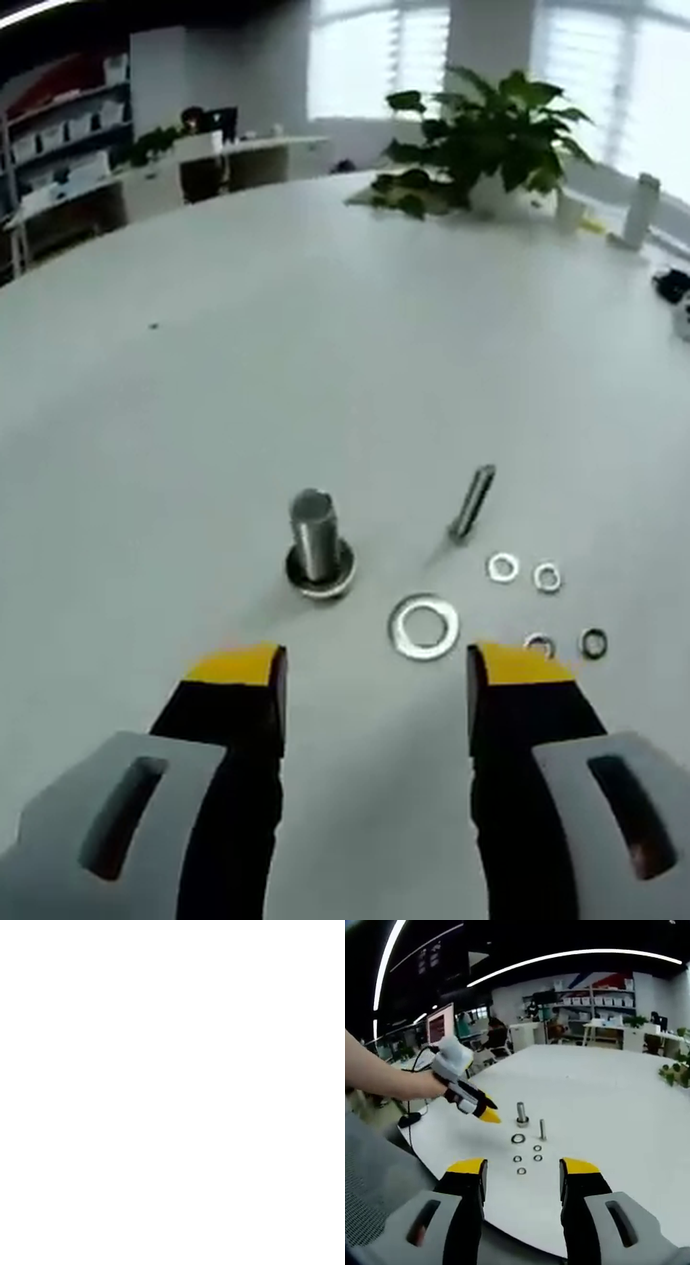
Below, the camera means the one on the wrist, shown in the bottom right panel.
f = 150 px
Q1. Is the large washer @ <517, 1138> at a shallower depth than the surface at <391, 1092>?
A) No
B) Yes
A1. A) No

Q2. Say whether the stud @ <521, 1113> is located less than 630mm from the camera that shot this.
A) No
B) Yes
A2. B) Yes

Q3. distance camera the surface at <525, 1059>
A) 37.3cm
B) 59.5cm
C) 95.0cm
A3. C) 95.0cm

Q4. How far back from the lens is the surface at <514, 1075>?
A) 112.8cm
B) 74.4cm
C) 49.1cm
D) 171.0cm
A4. B) 74.4cm

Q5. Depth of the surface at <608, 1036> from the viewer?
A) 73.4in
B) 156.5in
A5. B) 156.5in

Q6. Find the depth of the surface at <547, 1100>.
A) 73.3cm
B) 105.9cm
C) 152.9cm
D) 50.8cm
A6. D) 50.8cm

